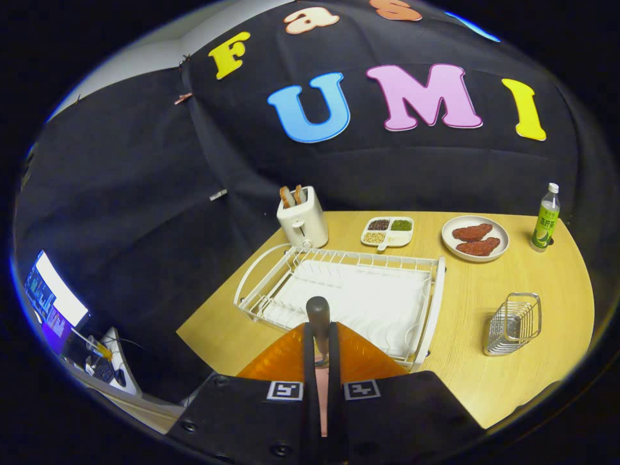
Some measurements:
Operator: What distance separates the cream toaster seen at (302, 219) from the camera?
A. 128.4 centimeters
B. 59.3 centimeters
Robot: B.
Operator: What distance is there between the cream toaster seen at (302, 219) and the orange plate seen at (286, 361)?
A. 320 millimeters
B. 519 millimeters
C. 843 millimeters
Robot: B.
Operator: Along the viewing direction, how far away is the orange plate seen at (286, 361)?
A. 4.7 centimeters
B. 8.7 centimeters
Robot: B.
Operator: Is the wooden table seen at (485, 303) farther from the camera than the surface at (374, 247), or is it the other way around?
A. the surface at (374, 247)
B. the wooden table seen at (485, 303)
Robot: A.
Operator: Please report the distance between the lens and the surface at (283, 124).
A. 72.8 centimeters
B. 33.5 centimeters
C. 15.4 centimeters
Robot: A.
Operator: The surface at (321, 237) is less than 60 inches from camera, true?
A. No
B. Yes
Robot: B.
